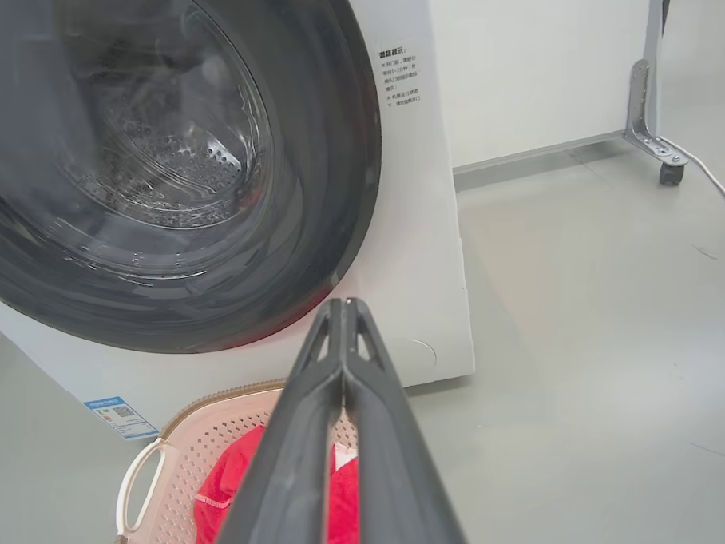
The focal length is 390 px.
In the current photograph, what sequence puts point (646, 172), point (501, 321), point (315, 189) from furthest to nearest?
point (646, 172)
point (501, 321)
point (315, 189)

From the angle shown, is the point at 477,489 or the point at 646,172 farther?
the point at 646,172

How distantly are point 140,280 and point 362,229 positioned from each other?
26.8 cm

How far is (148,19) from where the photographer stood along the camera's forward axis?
344 mm

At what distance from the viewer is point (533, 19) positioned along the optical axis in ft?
2.910

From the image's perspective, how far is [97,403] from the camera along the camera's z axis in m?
0.582

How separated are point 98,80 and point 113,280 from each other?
21.2cm

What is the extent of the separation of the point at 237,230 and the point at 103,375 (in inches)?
12.63

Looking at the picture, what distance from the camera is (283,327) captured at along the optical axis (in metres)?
0.485

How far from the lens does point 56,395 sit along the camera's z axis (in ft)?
2.860

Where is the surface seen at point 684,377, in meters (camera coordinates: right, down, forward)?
(0.457, 0.149, 0.544)

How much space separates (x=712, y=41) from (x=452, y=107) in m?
1.492

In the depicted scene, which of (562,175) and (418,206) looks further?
(562,175)

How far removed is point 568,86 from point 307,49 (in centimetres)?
86.9

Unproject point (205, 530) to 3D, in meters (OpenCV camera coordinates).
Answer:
(-0.194, 0.319, 0.458)

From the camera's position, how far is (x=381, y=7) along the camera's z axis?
1.100ft

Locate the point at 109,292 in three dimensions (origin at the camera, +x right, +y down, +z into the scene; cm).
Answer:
(-29.8, 2.4, 45.9)

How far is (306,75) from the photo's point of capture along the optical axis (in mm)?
343

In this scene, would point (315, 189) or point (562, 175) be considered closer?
point (315, 189)

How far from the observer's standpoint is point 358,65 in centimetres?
33.6

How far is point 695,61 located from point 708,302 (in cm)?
140.5

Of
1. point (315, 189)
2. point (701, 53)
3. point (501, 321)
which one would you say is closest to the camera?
point (315, 189)

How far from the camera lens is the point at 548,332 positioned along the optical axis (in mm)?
674
